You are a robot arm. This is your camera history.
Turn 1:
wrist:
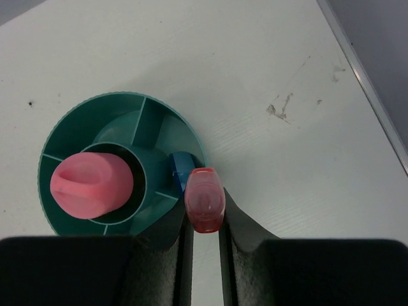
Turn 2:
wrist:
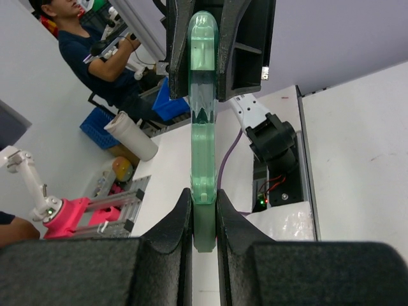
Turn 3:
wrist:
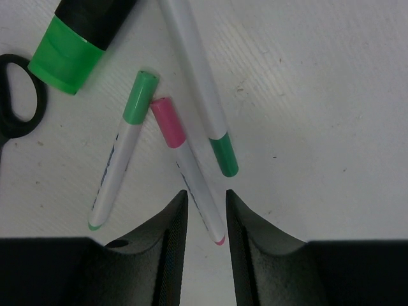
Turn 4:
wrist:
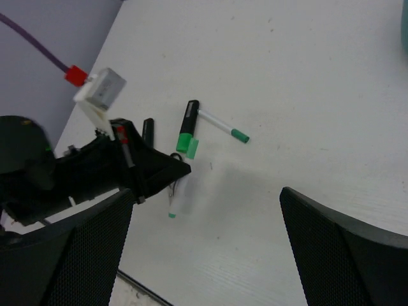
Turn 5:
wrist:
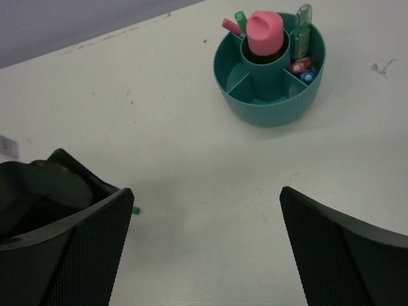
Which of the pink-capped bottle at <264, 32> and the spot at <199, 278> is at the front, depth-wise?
Between the pink-capped bottle at <264, 32> and the spot at <199, 278>, the lens is nearest to the pink-capped bottle at <264, 32>.
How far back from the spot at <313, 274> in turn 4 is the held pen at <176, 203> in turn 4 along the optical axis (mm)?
Relative to the camera, the held pen at <176, 203> in turn 4 is deeper than the spot at <313, 274> in turn 4 by 324 mm.
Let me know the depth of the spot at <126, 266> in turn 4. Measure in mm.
The spot at <126, 266> in turn 4 appears at a camera distance of 435 mm.
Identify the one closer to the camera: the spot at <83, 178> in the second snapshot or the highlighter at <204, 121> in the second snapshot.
In the depth comparison of the spot at <83, 178> in the second snapshot and the highlighter at <204, 121> in the second snapshot, the closer one is the highlighter at <204, 121> in the second snapshot.
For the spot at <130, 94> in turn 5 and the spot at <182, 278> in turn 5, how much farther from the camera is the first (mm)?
Measured from the camera, the spot at <130, 94> in turn 5 sits behind the spot at <182, 278> in turn 5 by 136 mm.
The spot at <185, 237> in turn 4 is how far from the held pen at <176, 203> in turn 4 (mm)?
Taking depth into account, the held pen at <176, 203> in turn 4 and the spot at <185, 237> in turn 4 are 60 mm apart.
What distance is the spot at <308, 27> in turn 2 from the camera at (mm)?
The distance from the camera to the spot at <308, 27> in turn 2 is 607 mm.
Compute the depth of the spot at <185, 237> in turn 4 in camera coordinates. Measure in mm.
The distance from the camera to the spot at <185, 237> in turn 4 is 396 mm.
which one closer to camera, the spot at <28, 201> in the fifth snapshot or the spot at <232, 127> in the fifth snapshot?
In the depth comparison of the spot at <28, 201> in the fifth snapshot and the spot at <232, 127> in the fifth snapshot, the closer one is the spot at <28, 201> in the fifth snapshot.
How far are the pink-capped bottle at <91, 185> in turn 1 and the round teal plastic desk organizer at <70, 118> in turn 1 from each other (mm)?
The pink-capped bottle at <91, 185> in turn 1 and the round teal plastic desk organizer at <70, 118> in turn 1 sit about 104 mm from each other.
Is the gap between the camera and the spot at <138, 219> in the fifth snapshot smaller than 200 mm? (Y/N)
N.
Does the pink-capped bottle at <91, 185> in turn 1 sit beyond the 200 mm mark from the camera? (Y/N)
N.
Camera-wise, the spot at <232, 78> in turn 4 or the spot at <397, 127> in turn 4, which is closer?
Of the spot at <232, 78> in turn 4 and the spot at <397, 127> in turn 4, the one in front from the camera's view is the spot at <397, 127> in turn 4.
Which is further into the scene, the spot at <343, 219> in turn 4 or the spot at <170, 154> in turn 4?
Of the spot at <343, 219> in turn 4 and the spot at <170, 154> in turn 4, the camera is farther from the spot at <170, 154> in turn 4.
